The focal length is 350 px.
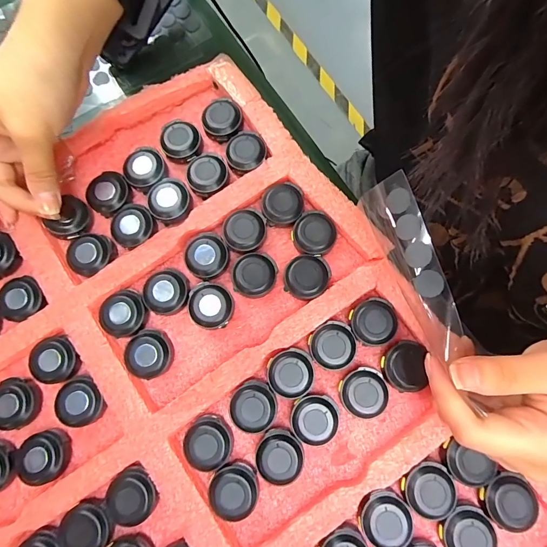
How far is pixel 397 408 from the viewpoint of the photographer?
0.22 meters

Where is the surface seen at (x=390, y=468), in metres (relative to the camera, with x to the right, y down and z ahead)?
(0.069, 0.115, 0.206)

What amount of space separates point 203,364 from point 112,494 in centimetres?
8.9

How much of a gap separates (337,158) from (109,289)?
1006 millimetres

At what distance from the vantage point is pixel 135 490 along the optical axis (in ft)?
0.67

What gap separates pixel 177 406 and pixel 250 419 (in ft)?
0.15

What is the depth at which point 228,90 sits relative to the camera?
0.26m

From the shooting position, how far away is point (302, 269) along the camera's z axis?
0.749 feet

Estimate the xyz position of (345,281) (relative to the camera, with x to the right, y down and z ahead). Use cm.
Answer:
(4.7, 0.5, 22.8)

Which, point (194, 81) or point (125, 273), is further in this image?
point (194, 81)

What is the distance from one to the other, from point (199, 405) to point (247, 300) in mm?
72

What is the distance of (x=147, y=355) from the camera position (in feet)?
0.72

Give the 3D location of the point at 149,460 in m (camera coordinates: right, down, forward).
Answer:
(-0.074, 0.112, 0.209)

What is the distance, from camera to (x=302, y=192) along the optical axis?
242 millimetres

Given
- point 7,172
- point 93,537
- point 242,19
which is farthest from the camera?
point 242,19

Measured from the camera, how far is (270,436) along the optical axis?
211mm

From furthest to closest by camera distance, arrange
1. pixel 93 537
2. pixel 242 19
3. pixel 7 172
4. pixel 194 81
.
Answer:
pixel 242 19 → pixel 194 81 → pixel 7 172 → pixel 93 537

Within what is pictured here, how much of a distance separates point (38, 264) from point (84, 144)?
93 mm

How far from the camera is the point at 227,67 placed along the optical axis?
0.26 m

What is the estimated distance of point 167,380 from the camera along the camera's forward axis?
0.23 meters

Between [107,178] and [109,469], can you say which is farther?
[107,178]

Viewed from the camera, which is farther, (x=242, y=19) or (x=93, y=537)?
(x=242, y=19)

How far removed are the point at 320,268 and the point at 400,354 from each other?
73mm
